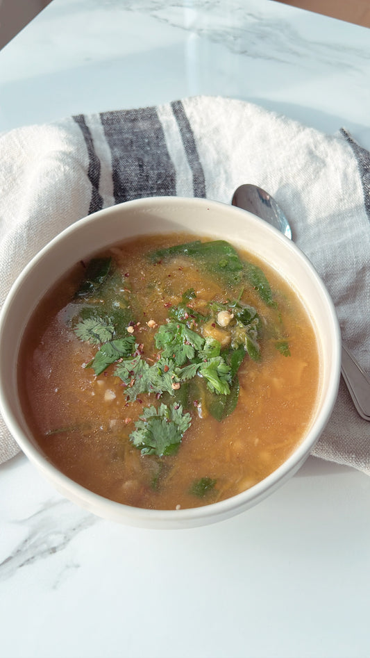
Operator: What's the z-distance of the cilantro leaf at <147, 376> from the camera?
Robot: 0.407 metres
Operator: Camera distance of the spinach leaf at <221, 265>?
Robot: 0.439 metres
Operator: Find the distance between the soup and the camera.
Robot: 0.408 metres
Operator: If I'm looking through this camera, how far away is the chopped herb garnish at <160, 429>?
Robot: 0.395 metres
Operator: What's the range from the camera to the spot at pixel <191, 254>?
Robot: 0.444 metres
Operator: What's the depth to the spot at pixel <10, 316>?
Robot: 0.404 metres
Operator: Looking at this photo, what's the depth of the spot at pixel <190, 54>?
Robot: 0.579 metres
